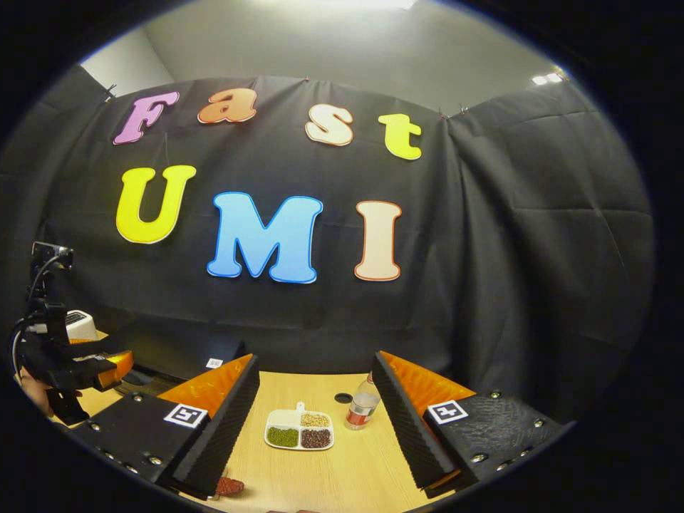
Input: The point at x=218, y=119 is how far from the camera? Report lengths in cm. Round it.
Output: 57 cm
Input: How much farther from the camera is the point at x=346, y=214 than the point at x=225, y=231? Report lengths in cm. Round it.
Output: 11 cm
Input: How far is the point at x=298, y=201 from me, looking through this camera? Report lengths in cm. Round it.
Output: 65 cm
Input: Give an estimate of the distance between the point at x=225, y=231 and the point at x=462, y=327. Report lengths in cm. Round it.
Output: 88 cm
